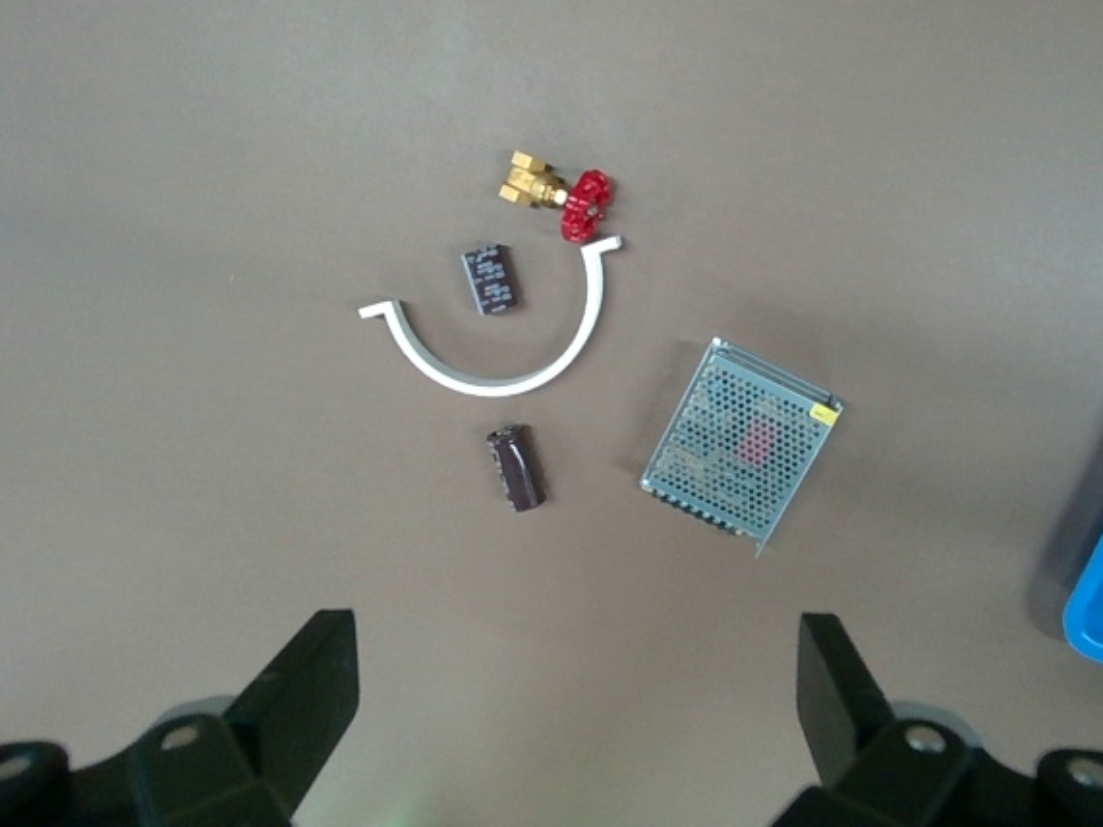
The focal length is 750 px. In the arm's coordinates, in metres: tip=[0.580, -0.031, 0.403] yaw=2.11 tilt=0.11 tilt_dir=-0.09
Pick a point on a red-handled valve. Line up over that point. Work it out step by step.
Red-handled valve: pixel (590, 194)
Where the gripper would land: (646, 356)
Gap right in the image ≈ -0.035 m
Gap up in the image ≈ 0.119 m
Image right, in the arm's axes = (cos(yaw), sin(yaw)) = (cos(2.11), sin(2.11)) = (-0.513, 0.858)
Image up, in the arm's axes = (-sin(yaw), cos(yaw)) = (-0.858, -0.513)
Move = gap right · image right + gap up · image up = -0.035 · (-0.513, 0.858) + 0.119 · (-0.858, -0.513) = (-0.084, -0.091) m
Target = tip + move = (0.580, -0.031) + (-0.084, -0.091) = (0.496, -0.122) m
Distance to move = √((-0.084)² + (-0.091)²) = 0.124 m
Lined up before the move (within 0.02 m)? 0.124 ≥ 0.02, so no
